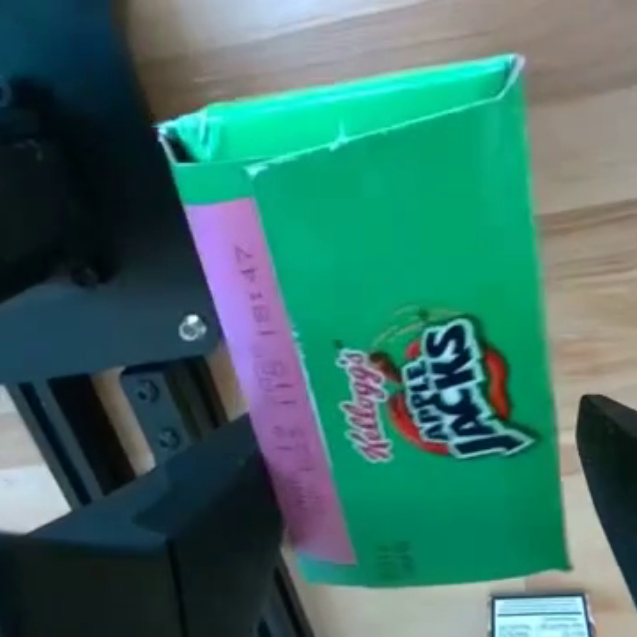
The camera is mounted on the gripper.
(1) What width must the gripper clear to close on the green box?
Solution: Approximately 38 mm
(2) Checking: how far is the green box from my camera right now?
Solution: Approximately 66 mm
